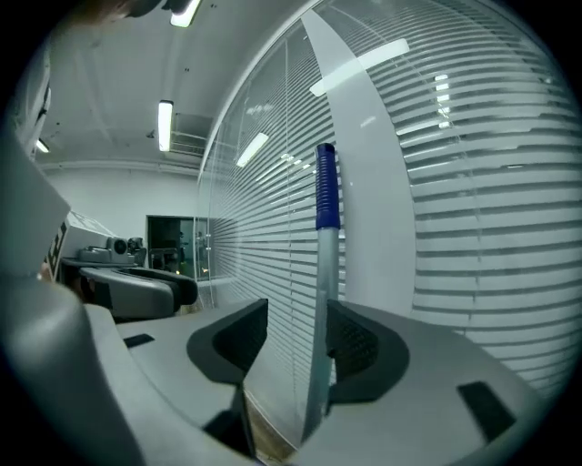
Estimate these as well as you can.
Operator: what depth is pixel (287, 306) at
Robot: approximately 0.324 meters
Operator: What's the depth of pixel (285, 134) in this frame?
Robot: approximately 0.346 meters
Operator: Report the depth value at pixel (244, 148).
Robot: approximately 0.582 meters
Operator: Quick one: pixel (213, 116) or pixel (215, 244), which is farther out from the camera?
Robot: pixel (213, 116)
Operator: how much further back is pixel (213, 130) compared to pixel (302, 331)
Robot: approximately 1.382 meters
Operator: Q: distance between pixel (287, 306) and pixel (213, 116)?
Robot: approximately 3.551 meters
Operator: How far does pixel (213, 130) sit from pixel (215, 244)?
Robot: approximately 1.964 meters
